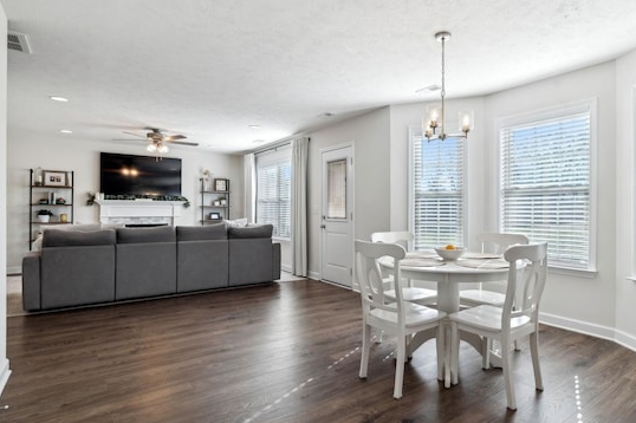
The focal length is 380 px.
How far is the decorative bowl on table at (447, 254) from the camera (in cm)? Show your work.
Opposite edges: (435, 251), (463, 251)
Real size ≈ 21.0 cm
Size in pixels = 463 - 435 = 28 px
Depth = focal length · real size / size in pixels = 380 · 21.0 / 28 = 285.0 cm
